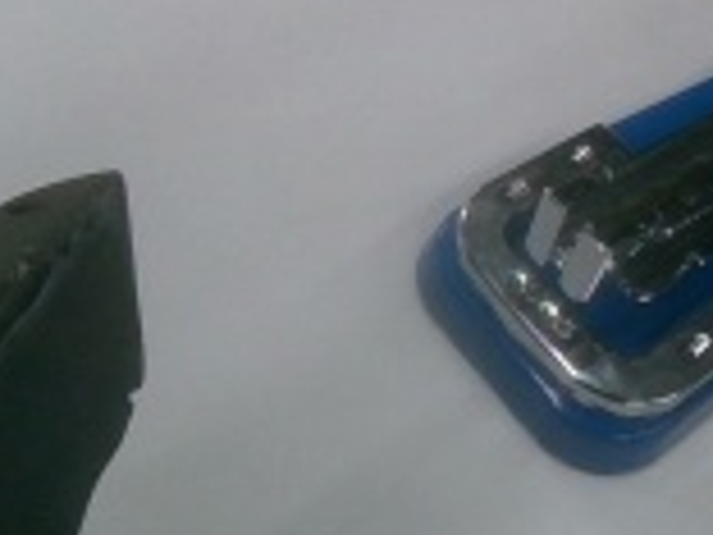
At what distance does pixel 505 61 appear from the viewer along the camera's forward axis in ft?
0.746

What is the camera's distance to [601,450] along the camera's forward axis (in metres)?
0.168

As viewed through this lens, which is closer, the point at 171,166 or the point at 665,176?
the point at 665,176

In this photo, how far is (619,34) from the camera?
0.238 m

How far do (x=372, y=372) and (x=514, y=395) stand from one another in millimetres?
25

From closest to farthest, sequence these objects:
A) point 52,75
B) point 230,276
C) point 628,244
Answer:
point 628,244 < point 230,276 < point 52,75

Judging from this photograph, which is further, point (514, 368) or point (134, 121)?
point (134, 121)

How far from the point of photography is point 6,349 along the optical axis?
7.5cm

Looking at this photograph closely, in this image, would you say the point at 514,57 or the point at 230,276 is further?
the point at 514,57

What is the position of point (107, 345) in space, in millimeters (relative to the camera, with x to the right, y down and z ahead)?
(-22, 7, 91)

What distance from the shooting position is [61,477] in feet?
0.277

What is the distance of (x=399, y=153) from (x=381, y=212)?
0.017 m

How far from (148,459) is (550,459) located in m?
0.067

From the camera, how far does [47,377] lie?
8.1 centimetres

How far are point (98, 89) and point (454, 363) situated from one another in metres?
0.094

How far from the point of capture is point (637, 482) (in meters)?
0.171

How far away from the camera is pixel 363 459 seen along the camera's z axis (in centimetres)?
16.9

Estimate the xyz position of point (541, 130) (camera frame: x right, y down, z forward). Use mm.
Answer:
(41, -31, 216)

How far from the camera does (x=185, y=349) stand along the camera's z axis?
0.582ft

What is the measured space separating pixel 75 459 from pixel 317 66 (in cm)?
14.7

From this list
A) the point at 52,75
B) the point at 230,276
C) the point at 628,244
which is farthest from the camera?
the point at 52,75

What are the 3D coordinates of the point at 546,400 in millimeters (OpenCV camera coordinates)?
(32, 22, 169)
